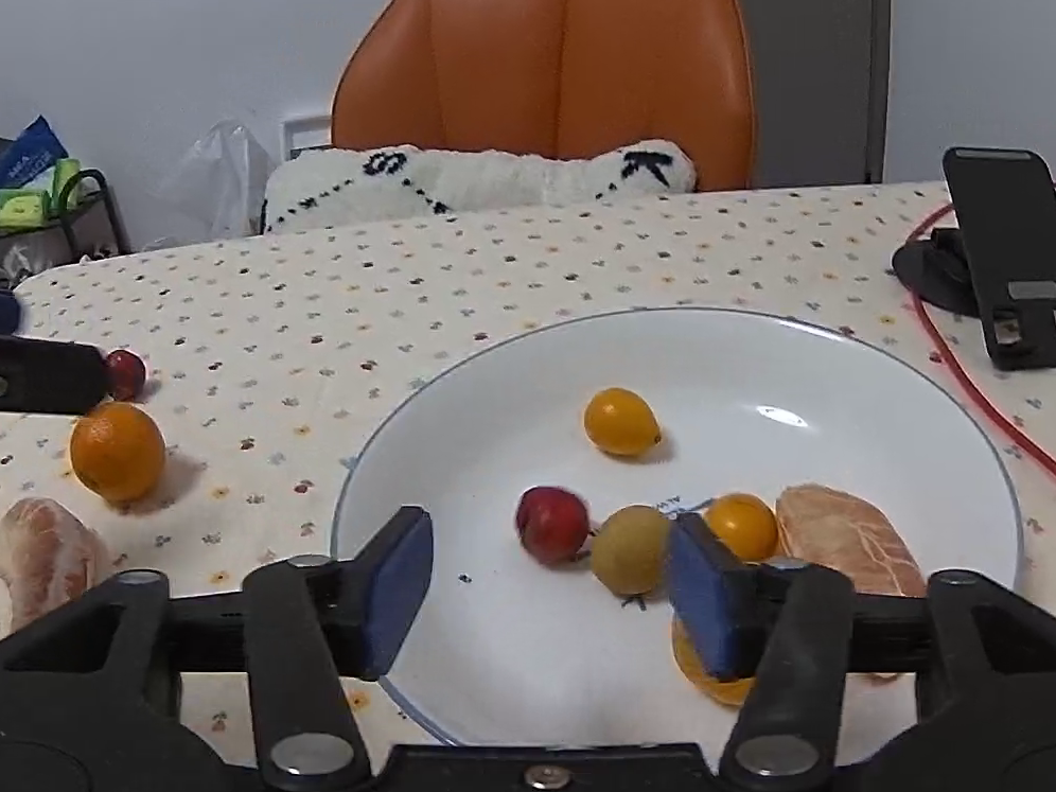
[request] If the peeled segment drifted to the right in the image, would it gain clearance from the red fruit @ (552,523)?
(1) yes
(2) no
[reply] 1
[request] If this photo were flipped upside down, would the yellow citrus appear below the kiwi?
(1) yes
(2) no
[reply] 1
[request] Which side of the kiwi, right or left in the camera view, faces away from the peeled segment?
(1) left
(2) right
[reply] 1
